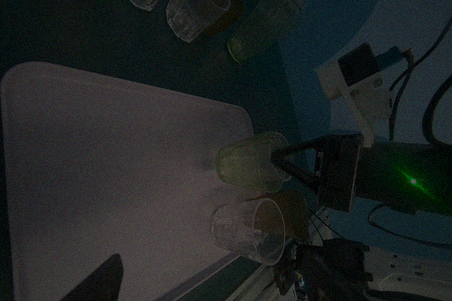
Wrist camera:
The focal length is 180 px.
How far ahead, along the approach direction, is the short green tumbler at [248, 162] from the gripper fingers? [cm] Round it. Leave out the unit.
14

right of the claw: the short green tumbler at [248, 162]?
yep

